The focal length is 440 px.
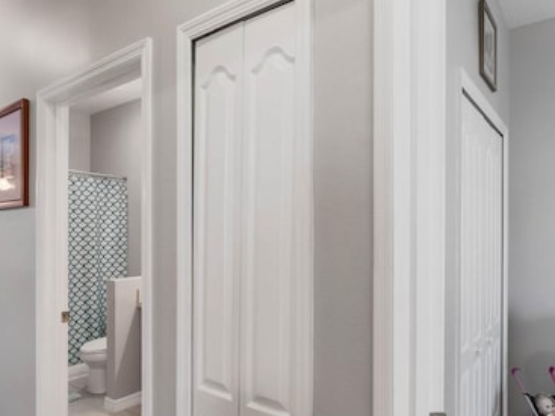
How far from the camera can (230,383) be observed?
135 centimetres

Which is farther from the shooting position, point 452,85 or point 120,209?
point 120,209

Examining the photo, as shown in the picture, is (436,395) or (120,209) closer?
(436,395)

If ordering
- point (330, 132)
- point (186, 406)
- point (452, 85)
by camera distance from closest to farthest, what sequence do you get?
point (330, 132) < point (186, 406) < point (452, 85)

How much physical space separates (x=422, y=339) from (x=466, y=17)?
160 centimetres

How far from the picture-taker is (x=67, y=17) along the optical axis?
2.14 meters

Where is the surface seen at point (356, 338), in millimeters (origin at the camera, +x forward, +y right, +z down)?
(1111, 201, 338)

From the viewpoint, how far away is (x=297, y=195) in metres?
1.24

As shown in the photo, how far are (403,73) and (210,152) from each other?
669 mm

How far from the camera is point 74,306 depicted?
3740 mm

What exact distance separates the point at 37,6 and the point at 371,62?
203 cm

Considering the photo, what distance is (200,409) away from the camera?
142 centimetres

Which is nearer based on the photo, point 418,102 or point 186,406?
point 418,102

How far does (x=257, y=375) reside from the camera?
1.29m

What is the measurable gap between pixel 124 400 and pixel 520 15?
3.80m

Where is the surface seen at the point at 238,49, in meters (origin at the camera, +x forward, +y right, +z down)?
(1.43, -0.13, -0.49)

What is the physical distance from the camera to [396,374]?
40.0 inches

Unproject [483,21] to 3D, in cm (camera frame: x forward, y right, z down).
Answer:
(227, 99, -89)

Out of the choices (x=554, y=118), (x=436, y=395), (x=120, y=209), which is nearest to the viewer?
(x=436, y=395)

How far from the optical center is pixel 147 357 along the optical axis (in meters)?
1.59

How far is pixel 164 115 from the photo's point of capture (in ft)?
5.32

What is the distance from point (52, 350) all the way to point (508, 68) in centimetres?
329

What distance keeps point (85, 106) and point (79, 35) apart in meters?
2.76
